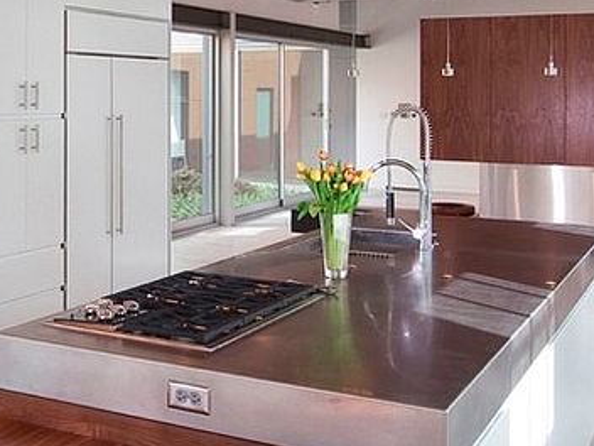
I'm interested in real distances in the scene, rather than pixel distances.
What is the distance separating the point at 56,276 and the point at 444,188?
1005cm

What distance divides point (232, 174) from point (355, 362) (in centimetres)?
909

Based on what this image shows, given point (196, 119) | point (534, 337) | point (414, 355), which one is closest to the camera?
point (414, 355)

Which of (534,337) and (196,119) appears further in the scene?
(196,119)

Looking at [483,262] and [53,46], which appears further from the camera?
[53,46]

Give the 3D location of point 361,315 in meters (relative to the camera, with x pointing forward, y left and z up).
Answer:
(2.80, -0.16, -0.25)

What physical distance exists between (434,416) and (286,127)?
449 inches

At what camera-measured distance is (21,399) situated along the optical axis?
220 centimetres

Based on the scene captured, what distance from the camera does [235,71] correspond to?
11.0 meters

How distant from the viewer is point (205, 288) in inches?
117

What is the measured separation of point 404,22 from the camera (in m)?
14.8

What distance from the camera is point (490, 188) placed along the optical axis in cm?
1044

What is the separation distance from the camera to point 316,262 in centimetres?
374

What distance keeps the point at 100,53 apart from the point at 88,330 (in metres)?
3.18

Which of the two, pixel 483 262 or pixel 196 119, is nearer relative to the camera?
pixel 483 262

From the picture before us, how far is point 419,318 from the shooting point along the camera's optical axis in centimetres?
276

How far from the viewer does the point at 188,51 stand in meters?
10.5

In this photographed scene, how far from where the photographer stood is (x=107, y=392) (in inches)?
83.3

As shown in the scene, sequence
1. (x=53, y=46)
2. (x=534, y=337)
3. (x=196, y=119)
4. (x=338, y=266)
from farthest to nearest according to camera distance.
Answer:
(x=196, y=119)
(x=53, y=46)
(x=338, y=266)
(x=534, y=337)

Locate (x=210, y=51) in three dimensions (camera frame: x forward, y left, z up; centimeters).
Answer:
(1079, 93, 183)

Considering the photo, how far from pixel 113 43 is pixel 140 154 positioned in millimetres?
666

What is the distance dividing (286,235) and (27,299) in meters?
5.97

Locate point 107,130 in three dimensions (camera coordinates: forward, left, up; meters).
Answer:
(5.34, 1.02, 0.49)
